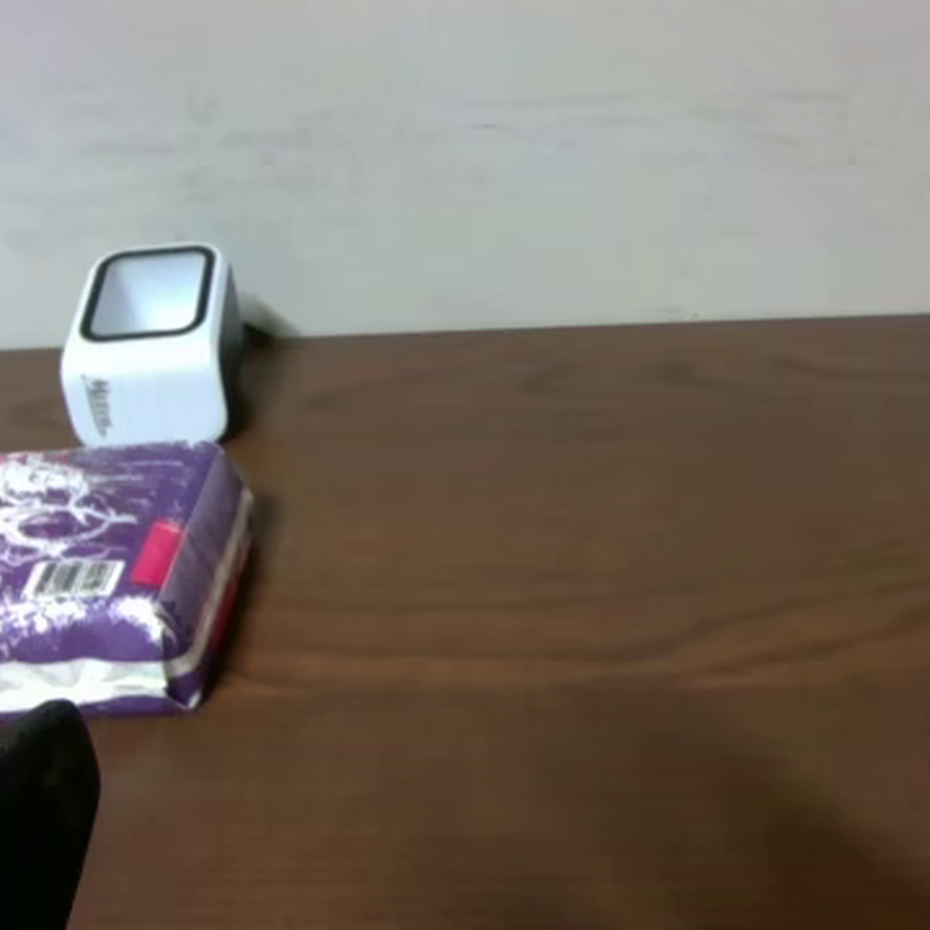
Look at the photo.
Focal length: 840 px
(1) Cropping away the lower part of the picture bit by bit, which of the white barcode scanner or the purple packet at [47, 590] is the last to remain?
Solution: The white barcode scanner.
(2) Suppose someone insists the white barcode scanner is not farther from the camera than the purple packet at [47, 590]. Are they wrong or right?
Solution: Wrong.
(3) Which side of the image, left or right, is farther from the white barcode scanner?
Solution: Right.
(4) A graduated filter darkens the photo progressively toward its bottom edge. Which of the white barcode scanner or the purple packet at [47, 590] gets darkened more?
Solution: The purple packet.
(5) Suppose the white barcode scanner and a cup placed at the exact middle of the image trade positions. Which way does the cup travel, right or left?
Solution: Left.
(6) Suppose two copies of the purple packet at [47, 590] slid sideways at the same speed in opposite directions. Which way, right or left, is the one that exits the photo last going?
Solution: Right.
